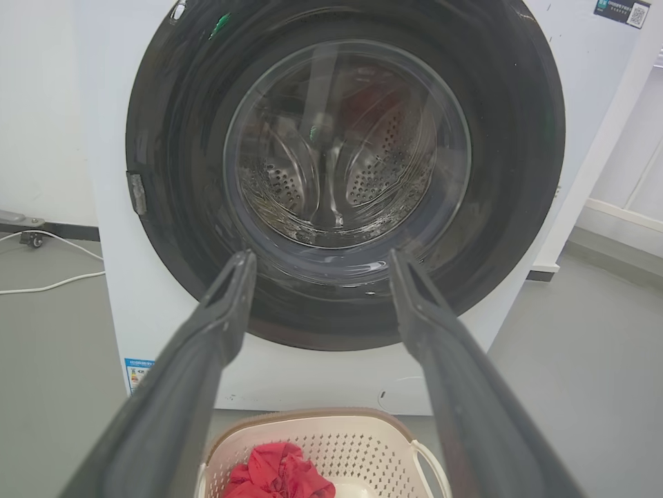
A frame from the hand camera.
Could you estimate how far the point at (363, 343) is from the camera? About 500 mm
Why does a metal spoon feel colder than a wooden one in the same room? Metal conducts heat away from your hand faster than wood does.
Where along the depth axis is the door @ (511, 139), counting from the camera? About 383 mm
Measure the door @ (511, 139) to the point at (141, 122), straight line. About 406 mm
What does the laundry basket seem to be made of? The basket seems to be made of plastic.
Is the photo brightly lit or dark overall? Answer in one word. Bright
In this picture, how far from the camera is the point at (13, 81)? About 835 mm
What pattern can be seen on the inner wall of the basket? The inner wall of the basket has rows of small holes.
